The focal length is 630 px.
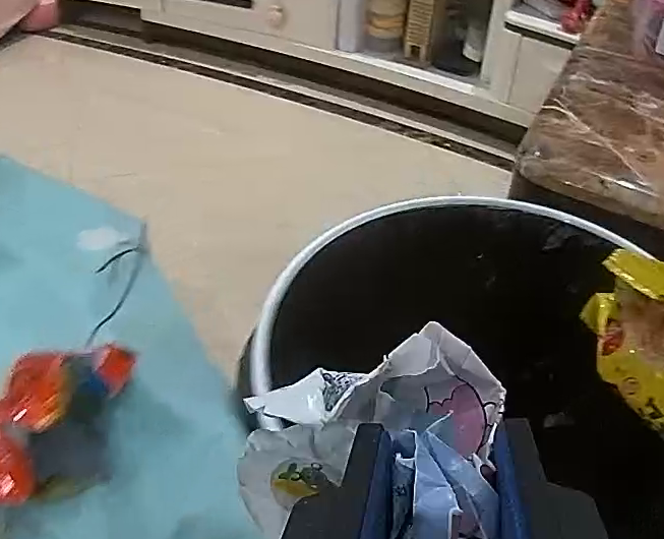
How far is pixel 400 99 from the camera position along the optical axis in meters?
1.302

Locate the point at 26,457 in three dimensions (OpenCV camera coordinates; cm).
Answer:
(-9.9, 5.8, 18.2)

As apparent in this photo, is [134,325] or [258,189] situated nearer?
[134,325]

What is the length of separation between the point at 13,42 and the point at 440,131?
1.322 m

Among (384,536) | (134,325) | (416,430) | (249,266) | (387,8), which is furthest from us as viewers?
(387,8)

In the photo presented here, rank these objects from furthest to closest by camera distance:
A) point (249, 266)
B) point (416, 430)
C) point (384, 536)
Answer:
point (249, 266)
point (416, 430)
point (384, 536)

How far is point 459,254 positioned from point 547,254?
0.133ft

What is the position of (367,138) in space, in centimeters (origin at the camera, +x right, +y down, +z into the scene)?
(6.7, -25.9, 125.6)

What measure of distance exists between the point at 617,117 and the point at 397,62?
86.4 cm

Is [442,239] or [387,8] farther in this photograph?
[387,8]

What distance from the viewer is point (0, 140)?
4.077 ft

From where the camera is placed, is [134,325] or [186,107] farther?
[186,107]

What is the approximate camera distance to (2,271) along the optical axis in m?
0.247

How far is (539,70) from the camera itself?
3.726ft

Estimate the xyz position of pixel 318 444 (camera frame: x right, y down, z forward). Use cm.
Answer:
(-0.3, 3.3, 12.0)

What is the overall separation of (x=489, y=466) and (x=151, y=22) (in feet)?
5.286

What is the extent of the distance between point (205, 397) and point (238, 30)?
130.9 cm

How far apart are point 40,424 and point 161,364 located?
49 millimetres

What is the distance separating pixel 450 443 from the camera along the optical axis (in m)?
0.113

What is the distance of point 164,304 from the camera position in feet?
0.788

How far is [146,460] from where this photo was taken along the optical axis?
0.614 ft

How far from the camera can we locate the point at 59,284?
243mm

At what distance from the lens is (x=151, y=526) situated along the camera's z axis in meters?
0.169
